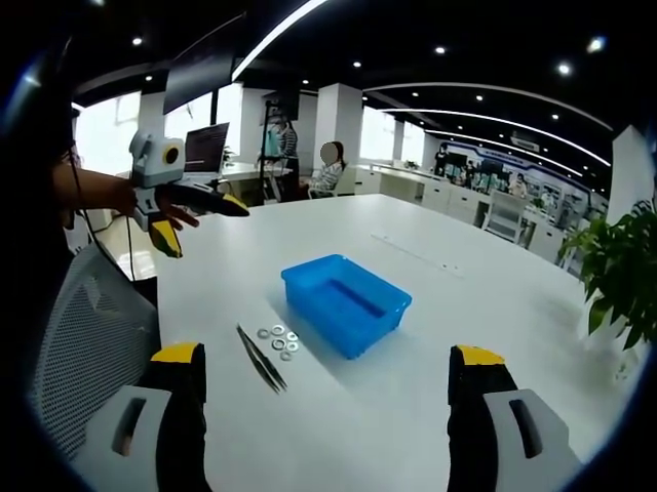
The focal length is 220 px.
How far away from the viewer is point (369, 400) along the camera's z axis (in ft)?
0.641

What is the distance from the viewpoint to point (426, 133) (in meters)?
5.317

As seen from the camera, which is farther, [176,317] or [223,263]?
[223,263]

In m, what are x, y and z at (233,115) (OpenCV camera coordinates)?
(-1.915, -2.687, 3.378)

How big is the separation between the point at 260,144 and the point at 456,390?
185.10 inches

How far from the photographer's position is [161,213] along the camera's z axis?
0.202m

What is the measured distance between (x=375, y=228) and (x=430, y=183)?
2.299m

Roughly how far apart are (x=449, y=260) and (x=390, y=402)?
0.445 m

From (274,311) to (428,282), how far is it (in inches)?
12.39

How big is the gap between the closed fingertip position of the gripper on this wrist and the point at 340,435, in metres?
0.123

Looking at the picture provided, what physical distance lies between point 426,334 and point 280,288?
256mm

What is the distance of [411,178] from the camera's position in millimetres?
3073

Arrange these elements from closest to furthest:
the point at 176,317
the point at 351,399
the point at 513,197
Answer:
the point at 351,399 < the point at 176,317 < the point at 513,197

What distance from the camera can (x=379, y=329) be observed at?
24.5 cm

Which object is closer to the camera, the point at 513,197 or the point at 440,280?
the point at 440,280

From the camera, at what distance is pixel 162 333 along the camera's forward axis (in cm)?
23.1

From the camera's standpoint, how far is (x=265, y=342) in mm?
260

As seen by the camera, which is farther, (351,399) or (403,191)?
(403,191)

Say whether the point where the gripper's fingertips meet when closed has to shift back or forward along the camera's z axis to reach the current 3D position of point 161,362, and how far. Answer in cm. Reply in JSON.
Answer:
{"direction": "back", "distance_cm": 5.9}

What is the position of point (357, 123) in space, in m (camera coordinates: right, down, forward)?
(0.588, -2.725, 4.049)

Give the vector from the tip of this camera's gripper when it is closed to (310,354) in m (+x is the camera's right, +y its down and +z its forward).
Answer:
(-0.029, 0.069, 0.127)

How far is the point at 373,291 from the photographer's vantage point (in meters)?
0.342

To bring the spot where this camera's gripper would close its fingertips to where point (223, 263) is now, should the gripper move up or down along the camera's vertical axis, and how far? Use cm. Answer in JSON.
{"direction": "up", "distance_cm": 3.3}

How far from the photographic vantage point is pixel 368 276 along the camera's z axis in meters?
0.347

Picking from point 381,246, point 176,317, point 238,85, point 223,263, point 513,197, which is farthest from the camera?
point 238,85

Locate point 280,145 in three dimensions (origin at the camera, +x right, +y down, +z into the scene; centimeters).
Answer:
(-46.9, -100.4, 184.9)

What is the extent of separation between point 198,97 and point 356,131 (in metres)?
4.150
